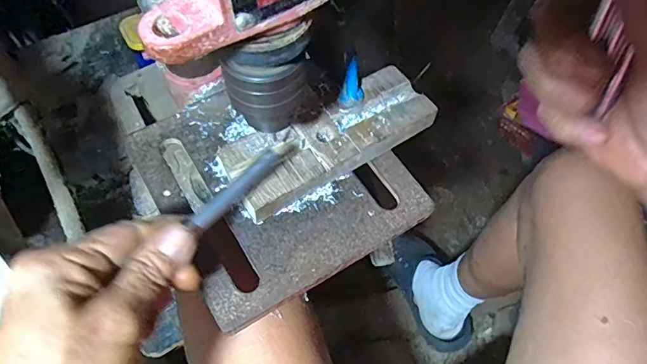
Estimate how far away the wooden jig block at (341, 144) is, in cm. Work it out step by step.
Edge pixels: (242, 204), (429, 99)
Actual size ≈ 14.8 cm
Apparent size = √((429 − 242)² + (204 − 99)²) = 214 px
Focal length ≈ 470 px
Distance = focal length × actual size ÷ apparent size = 470 × 14.8 ÷ 214 = 32.5 cm
